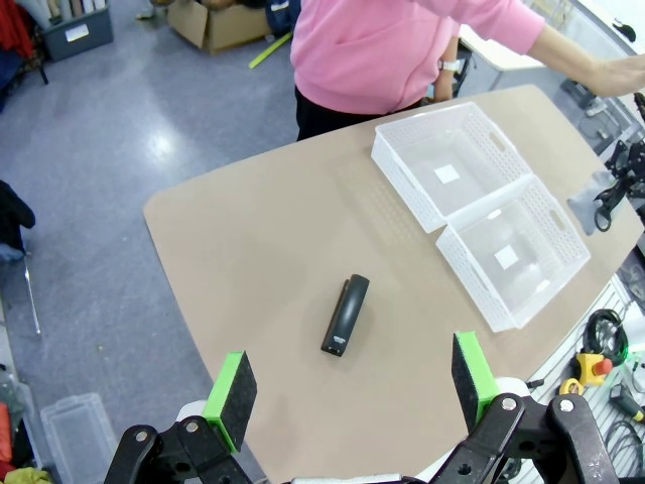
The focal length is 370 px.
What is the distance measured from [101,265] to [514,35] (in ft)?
5.337

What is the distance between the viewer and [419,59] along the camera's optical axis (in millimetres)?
714

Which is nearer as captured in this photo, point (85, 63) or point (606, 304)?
point (606, 304)

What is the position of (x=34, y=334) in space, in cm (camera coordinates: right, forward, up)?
(-124.0, 118.6, -36.9)

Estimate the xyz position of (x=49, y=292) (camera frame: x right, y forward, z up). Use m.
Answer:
(-1.202, 1.278, -0.196)

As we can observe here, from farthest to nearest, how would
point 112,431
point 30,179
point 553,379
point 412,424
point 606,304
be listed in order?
point 30,179, point 112,431, point 606,304, point 553,379, point 412,424

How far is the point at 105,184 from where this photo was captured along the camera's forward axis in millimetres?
1559

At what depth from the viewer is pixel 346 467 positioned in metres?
0.454

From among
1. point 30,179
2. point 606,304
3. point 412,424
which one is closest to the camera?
point 412,424

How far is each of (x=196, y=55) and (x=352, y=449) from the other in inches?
93.80

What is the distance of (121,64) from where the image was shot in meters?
1.956

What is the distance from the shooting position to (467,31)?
42.37 inches

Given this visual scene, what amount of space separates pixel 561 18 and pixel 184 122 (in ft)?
12.699

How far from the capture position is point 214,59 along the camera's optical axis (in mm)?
2063

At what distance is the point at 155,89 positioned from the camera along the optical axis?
188.8 cm

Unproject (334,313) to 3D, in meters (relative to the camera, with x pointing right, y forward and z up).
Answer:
(0.014, 0.526, -0.094)

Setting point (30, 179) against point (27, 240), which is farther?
point (30, 179)

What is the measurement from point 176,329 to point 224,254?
0.949m

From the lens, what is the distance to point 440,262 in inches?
24.63

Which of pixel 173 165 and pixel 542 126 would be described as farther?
pixel 173 165

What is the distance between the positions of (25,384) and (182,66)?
78.23 inches

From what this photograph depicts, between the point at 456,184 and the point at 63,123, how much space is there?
6.970 ft

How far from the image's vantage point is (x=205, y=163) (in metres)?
1.711
